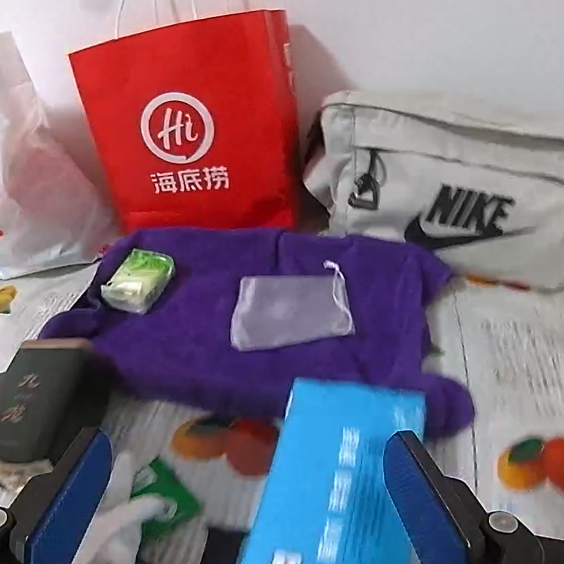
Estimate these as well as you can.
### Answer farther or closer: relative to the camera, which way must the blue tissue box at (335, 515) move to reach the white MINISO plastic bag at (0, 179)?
Farther

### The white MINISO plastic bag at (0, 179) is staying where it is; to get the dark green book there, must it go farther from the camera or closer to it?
Farther

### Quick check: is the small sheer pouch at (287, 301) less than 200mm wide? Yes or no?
Yes

